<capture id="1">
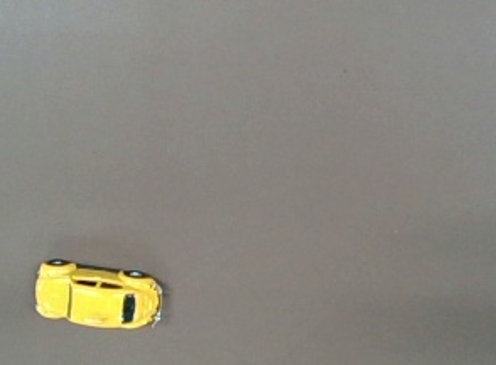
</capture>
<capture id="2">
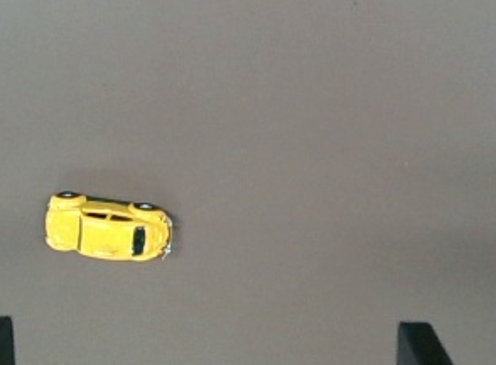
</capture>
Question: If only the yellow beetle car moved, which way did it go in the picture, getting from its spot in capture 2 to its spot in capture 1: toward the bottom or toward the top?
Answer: toward the bottom

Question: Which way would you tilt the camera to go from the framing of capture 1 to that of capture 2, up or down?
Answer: down

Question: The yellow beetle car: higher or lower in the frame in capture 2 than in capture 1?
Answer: higher

